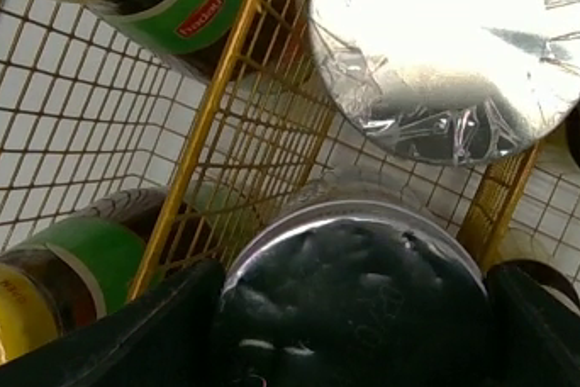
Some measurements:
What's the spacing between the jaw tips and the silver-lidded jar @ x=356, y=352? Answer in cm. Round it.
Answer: 3 centimeters.
